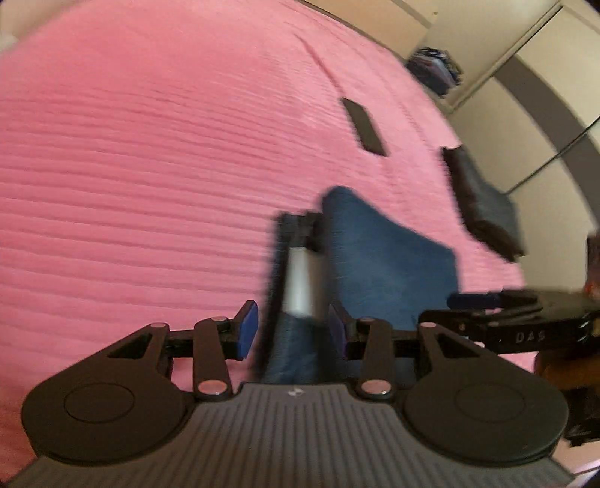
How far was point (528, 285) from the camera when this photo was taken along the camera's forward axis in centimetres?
140.6

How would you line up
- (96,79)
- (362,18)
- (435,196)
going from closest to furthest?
(96,79) → (435,196) → (362,18)

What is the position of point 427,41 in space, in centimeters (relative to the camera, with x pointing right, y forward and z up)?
(83.7, 131.1, 136.5)

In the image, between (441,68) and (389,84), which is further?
(441,68)

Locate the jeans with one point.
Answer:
[390,259]

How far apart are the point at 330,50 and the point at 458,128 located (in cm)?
179.7

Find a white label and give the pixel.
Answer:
[298,278]

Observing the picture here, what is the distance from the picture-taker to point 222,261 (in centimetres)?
26.7

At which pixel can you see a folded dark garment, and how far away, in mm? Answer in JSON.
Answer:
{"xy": [484, 203], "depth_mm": 627}

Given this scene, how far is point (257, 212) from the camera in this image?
31.4cm

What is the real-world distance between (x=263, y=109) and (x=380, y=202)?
25.0 cm

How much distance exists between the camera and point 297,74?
1.802 ft

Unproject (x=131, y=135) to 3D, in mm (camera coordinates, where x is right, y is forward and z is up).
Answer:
(-207, 279, 141)

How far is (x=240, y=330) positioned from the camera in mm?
104

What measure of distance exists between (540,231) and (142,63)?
2140 mm

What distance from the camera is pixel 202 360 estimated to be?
0.245 ft

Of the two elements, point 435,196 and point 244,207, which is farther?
point 435,196

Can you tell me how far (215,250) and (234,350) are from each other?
18.6cm

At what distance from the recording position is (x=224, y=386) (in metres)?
0.063

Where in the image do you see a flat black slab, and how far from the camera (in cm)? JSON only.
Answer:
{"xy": [366, 126], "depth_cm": 56.5}

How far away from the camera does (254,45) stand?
539mm
